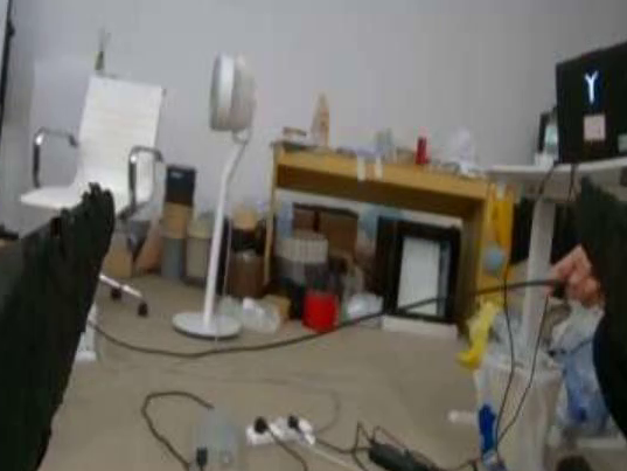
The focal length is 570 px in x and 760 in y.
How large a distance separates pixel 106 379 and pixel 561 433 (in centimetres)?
164.0

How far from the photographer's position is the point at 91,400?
5.913ft

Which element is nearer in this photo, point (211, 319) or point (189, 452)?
point (189, 452)

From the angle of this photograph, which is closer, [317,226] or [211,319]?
[211,319]

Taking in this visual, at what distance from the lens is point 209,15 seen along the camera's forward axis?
4.252 metres

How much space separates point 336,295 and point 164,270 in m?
1.180

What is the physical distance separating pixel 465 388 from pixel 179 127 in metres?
2.636

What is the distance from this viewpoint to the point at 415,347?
3.090 meters

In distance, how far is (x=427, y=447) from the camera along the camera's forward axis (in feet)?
6.204

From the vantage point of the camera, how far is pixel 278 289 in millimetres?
3411

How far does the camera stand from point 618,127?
1.560 metres

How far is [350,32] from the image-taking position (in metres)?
4.427

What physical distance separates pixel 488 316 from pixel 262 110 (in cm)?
206.3

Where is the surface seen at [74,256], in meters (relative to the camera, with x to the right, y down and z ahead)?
(-0.042, 0.003, 0.100)

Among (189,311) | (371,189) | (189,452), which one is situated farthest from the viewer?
(371,189)

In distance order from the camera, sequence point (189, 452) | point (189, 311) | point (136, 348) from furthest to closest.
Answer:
1. point (189, 311)
2. point (136, 348)
3. point (189, 452)

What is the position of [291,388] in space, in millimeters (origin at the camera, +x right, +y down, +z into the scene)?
(-84, 437, 2190)

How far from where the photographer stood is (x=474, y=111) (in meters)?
4.621

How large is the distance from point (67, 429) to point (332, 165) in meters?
2.163

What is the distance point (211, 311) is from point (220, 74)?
2.863 ft

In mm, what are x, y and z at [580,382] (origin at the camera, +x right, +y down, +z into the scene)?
(986, 405, 2115)

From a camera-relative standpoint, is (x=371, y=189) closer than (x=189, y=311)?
No

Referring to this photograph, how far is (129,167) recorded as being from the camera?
2.625 meters
